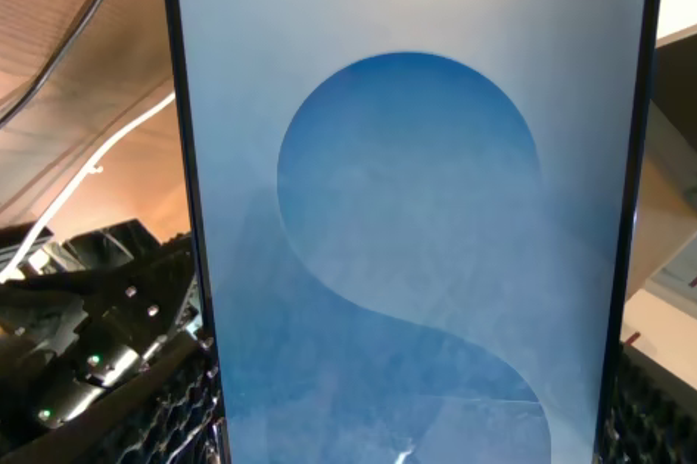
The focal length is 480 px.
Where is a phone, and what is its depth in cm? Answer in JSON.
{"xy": [411, 68], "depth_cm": 7.8}
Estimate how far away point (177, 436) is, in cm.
7.9
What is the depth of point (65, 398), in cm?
36.9
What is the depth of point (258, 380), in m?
0.090
